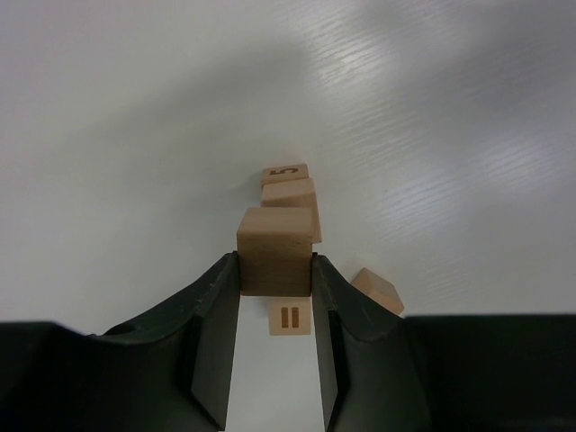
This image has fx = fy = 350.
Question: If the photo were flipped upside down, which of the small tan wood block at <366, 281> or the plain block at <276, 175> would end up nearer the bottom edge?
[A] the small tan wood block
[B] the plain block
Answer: B

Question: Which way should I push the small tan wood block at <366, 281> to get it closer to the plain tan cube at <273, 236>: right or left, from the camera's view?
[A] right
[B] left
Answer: B

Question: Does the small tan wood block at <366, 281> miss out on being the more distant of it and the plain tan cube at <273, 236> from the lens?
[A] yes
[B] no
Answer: B

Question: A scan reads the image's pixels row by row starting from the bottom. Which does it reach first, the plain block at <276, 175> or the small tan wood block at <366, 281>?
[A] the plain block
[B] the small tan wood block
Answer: B

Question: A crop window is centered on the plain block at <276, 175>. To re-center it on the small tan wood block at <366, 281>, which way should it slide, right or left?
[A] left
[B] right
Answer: B

